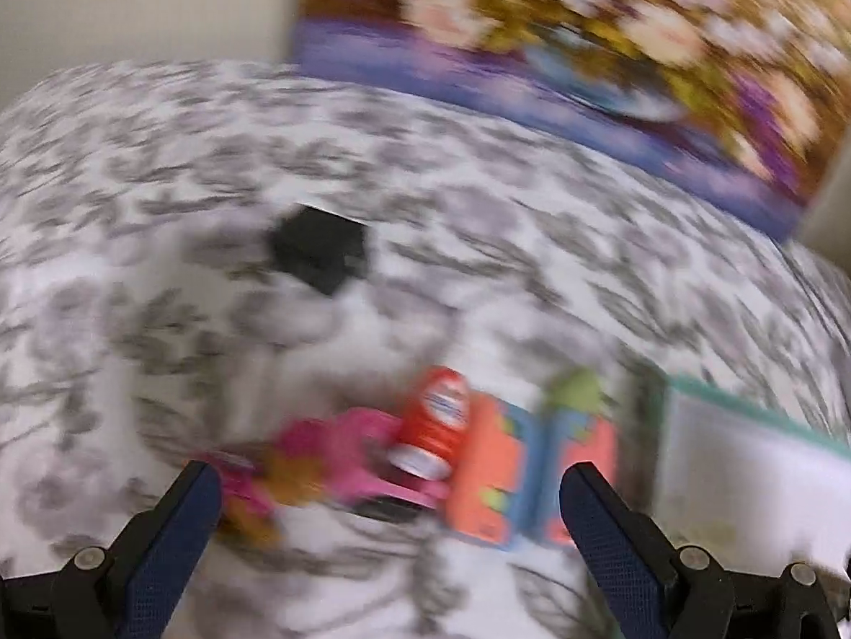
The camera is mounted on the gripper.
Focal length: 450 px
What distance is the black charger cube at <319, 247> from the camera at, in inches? 9.7
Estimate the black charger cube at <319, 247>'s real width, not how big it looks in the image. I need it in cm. 6.2
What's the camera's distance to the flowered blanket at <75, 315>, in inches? 9.5
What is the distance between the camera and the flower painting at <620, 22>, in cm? 27.8
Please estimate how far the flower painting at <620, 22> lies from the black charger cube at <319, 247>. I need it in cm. 33.9
